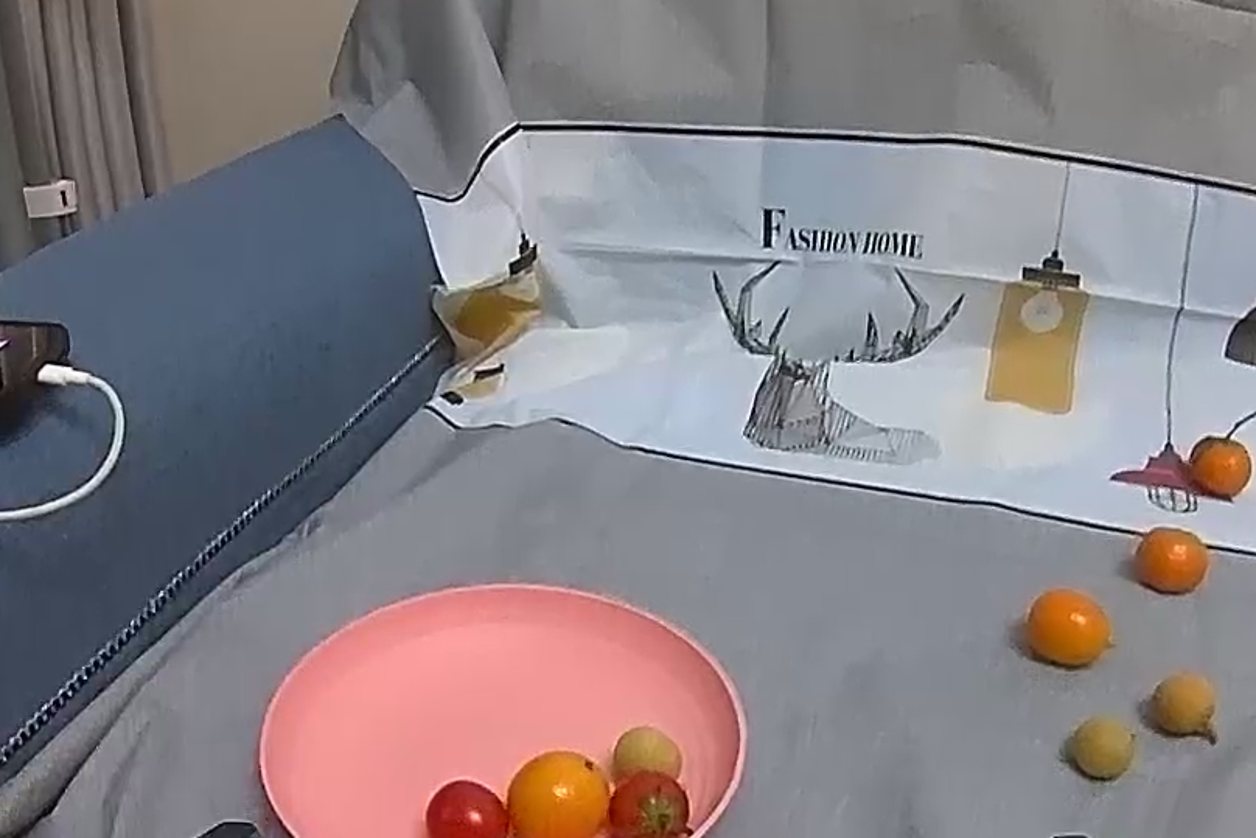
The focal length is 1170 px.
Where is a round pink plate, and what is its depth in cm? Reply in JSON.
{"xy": [446, 686], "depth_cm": 51.4}
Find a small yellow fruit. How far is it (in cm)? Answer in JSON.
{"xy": [1102, 748], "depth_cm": 47.1}
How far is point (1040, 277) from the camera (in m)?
0.747
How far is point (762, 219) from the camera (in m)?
0.797
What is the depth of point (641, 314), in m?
0.838
